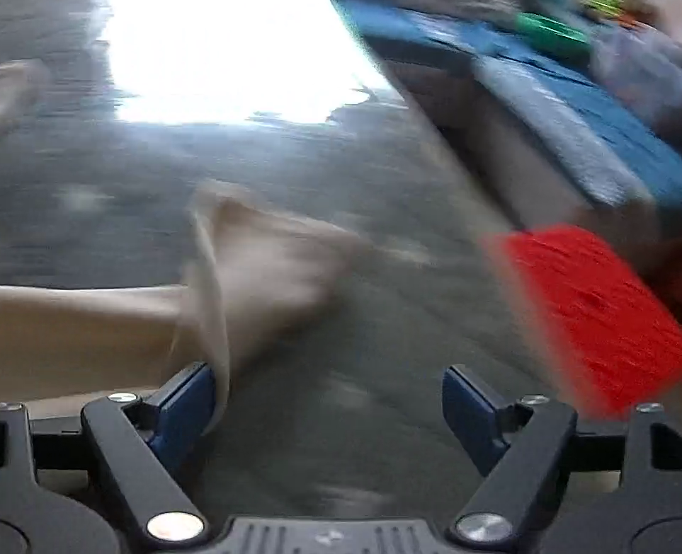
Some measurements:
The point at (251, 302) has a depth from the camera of 7.3 inches.
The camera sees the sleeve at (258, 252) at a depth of 8.1 inches.
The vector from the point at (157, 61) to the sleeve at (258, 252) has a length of 8.3 inches.
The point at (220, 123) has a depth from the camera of 11.4 inches.
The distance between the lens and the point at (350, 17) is 60.2 inches.
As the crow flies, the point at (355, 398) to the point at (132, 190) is 5.5 inches.
